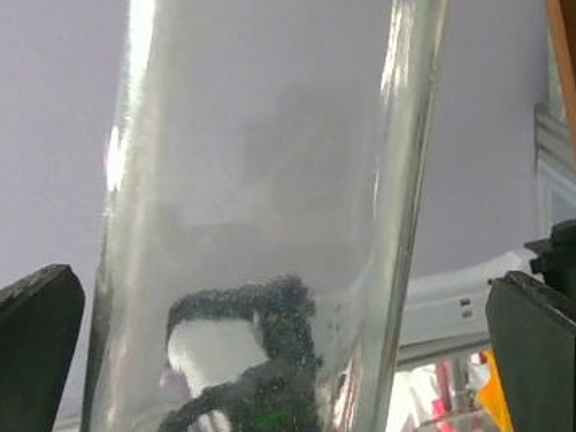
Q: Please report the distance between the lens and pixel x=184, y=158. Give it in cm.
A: 10.2 cm
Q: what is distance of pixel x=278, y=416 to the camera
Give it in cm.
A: 11.0 cm
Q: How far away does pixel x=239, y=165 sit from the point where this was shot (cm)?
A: 10.2 cm
